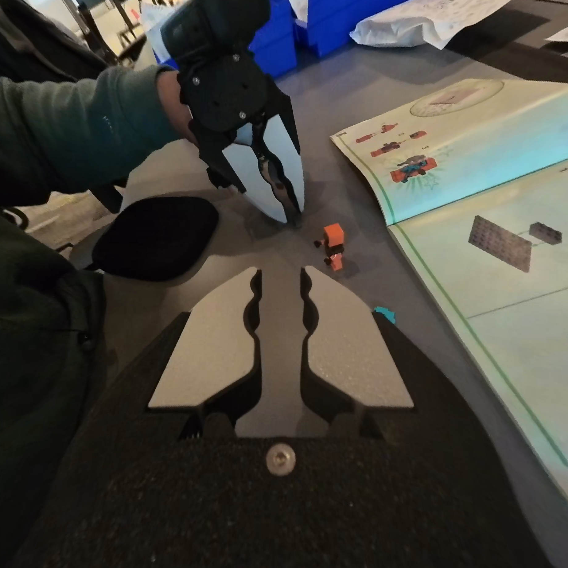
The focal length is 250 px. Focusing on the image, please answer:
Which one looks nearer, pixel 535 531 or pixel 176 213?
pixel 535 531

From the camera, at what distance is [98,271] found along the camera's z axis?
0.37 m

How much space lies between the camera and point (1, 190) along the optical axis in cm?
30.1

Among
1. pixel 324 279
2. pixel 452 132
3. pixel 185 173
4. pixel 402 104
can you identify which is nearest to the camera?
pixel 324 279

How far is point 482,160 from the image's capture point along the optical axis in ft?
0.69

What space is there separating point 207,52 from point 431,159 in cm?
19.7

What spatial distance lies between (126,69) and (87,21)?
426.2 centimetres

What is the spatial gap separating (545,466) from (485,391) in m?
0.04

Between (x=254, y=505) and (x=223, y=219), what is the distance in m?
0.31

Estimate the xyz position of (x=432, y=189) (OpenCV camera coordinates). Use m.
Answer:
(0.129, -0.082, 0.218)

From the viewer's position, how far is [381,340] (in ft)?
0.27

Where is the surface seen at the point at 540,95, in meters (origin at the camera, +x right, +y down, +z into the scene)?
(0.221, -0.163, 0.218)

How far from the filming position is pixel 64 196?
258.1 cm

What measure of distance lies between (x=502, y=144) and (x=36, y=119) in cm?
47.4

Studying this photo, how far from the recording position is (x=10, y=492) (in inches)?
7.04

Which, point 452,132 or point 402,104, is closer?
point 452,132

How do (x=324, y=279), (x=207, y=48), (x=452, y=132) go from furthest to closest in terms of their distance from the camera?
(x=452, y=132) → (x=207, y=48) → (x=324, y=279)

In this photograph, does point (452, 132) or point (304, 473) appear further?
point (452, 132)

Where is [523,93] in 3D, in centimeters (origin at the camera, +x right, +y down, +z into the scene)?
(21.9, -17.4, 23.0)

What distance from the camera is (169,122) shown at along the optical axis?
27.4 cm

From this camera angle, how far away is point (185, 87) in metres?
0.20

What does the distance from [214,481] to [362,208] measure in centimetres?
25.5

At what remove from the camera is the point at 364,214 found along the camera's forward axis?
0.817 ft
